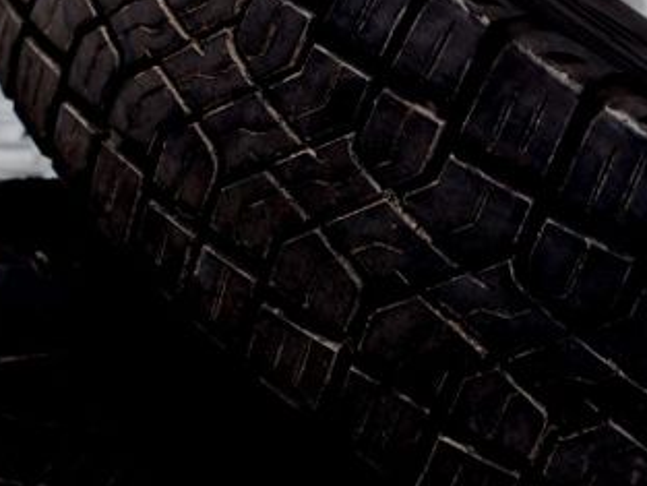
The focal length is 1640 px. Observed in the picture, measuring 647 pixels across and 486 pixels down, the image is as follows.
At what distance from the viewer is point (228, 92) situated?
775 millimetres

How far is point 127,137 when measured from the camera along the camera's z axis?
81 cm

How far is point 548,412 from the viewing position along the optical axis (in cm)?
74

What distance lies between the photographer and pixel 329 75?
747 mm

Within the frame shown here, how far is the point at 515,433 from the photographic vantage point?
0.75m

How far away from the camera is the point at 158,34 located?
0.81 meters

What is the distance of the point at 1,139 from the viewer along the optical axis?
1.32 metres

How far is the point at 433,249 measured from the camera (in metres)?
0.73

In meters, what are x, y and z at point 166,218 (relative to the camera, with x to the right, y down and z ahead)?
(-0.08, -0.01, 0.80)

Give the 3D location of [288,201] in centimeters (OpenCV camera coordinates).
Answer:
(-2, -2, 76)

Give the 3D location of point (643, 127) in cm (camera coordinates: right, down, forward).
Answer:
(14, -5, 71)

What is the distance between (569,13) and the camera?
0.78 m
